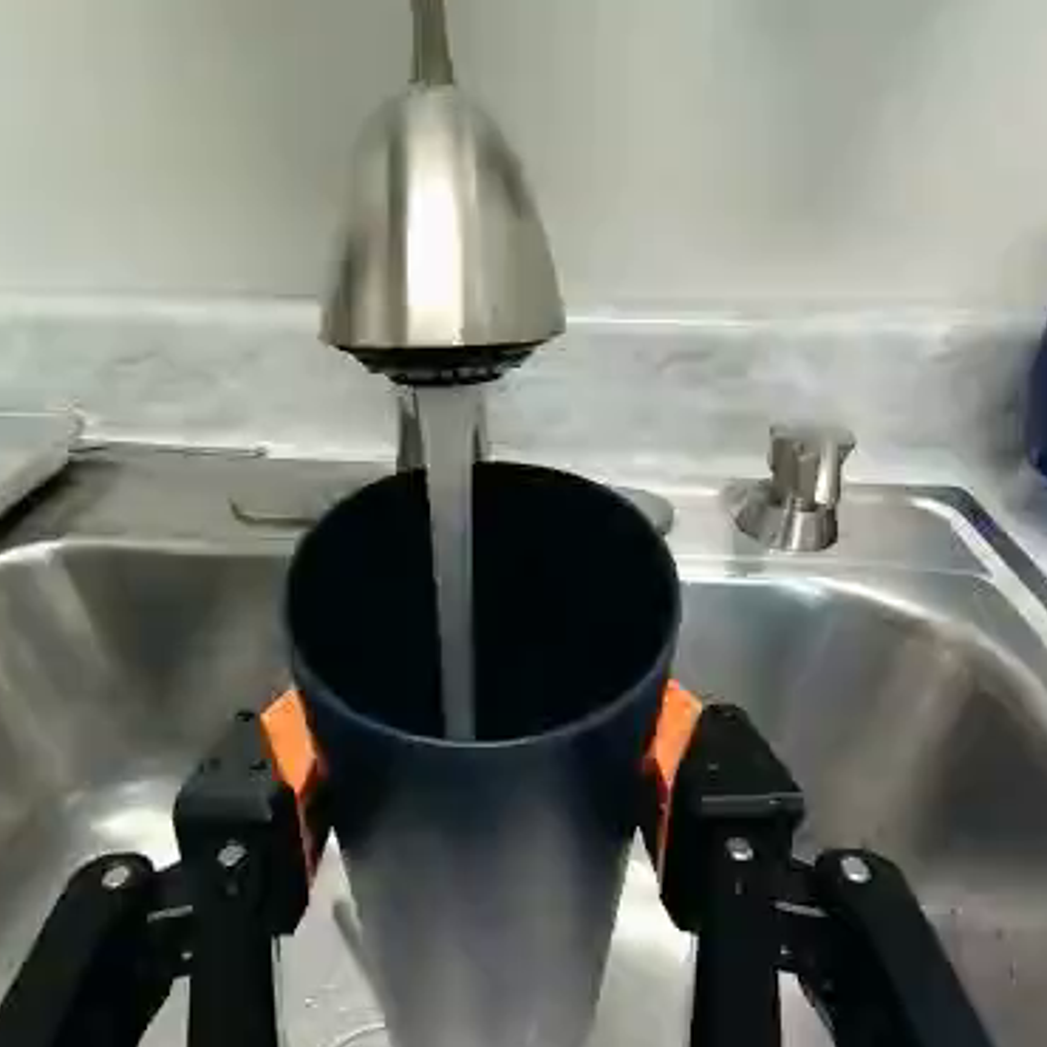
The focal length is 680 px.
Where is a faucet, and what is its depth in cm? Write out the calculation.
Pixel: (788, 510)
Edges: (782, 546), (805, 424)
Size in pixels = √((805 - 782)² + (546 - 424)²) = 124 px
Actual size ≈ 6.7 cm
Depth = focal length × actual size / size in pixels = 680 × 6.7 / 124 = 36.7 cm
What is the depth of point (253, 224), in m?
0.43
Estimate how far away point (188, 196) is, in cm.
42.1
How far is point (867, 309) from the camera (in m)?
0.41
